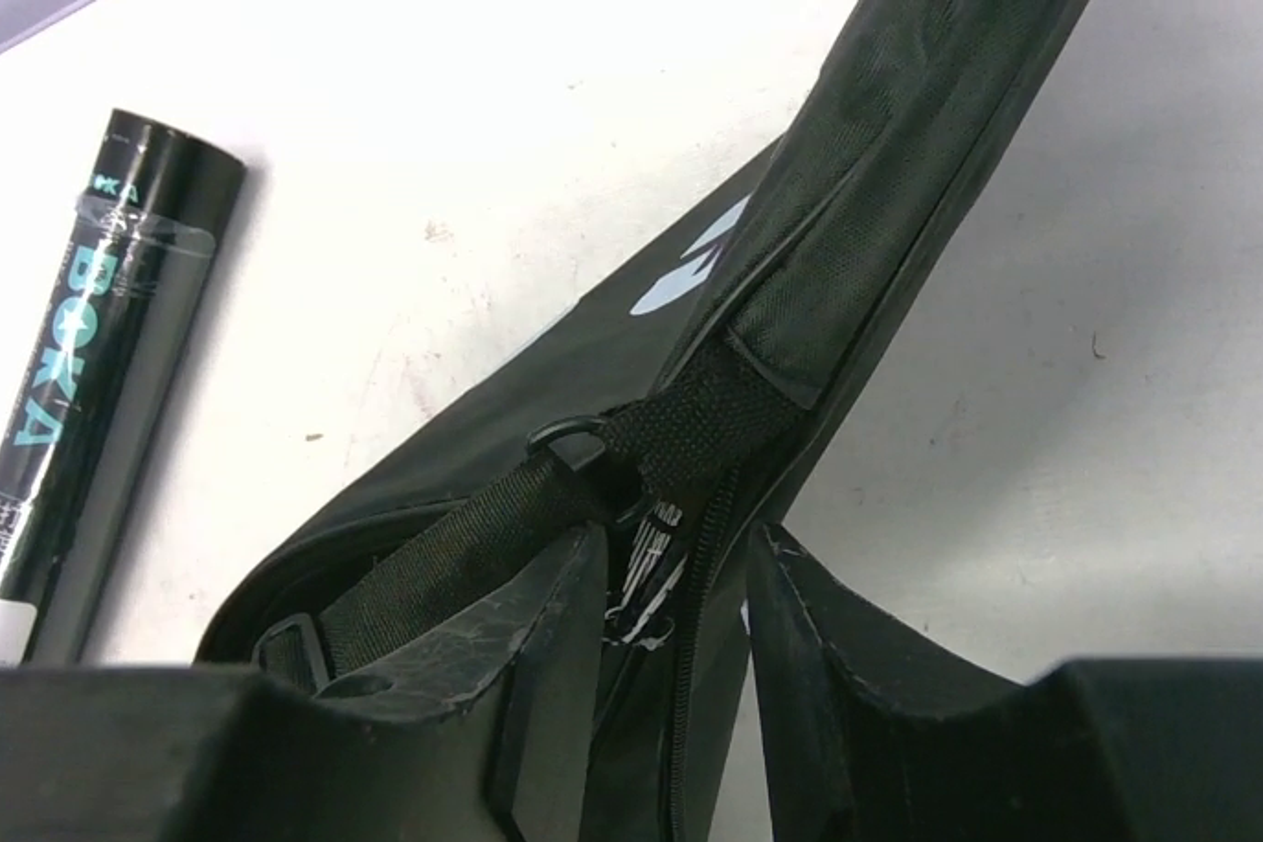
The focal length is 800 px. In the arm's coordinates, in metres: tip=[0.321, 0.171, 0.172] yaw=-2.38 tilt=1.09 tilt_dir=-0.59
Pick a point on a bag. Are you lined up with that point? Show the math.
Bag: pixel (649, 427)
Where the gripper would land, going straight down: (674, 537)
Offset right in the image ≈ 0.002 m
Offset up in the image ≈ 0.017 m
Image right, in the arm's axes = (cos(yaw), sin(yaw)) = (cos(-2.38), sin(-2.38)) = (-0.724, -0.690)
Image up, in the arm's axes = (-sin(yaw), cos(yaw)) = (0.690, -0.724)
Move = offset right * image right + offset up * image up = 0.002 * (-0.724, -0.690) + 0.017 * (0.690, -0.724) = (0.010, -0.014) m
Target = tip + move = (0.321, 0.171) + (0.010, -0.014) = (0.331, 0.157) m
Length of the move = sqrt(0.010^2 + (-0.014)^2) = 0.017 m
Lined up (within 0.02 m)? 0.017 < 0.02, so yes
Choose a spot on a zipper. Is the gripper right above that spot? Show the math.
Zipper: pixel (705, 556)
Where the gripper would land, going straight down: (674, 537)
Offset right in the image ≈ 0.006 m
Offset up in the image ≈ -0.004 m
Image right, in the arm's axes = (cos(yaw), sin(yaw)) = (cos(-2.38), sin(-2.38)) = (-0.724, -0.690)
Image up, in the arm's axes = (-sin(yaw), cos(yaw)) = (0.690, -0.724)
Move = offset right * image right + offset up * image up = 0.006 * (-0.724, -0.690) + (-0.004) * (0.690, -0.724) = (-0.007, -0.001) m
Target = tip + move = (0.321, 0.171) + (-0.007, -0.001) = (0.314, 0.170) m
Length of the move = sqrt((-0.007)^2 + (-0.001)^2) = 0.007 m
Lined up (within 0.02 m)? 0.007 < 0.02, so yes
